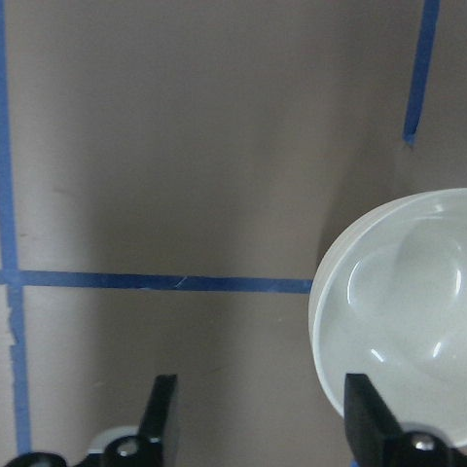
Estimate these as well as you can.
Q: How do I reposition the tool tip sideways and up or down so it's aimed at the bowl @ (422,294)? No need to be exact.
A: Move 0.12 m to the right and 0.00 m up.
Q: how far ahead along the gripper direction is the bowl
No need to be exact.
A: The bowl: 0.15 m.
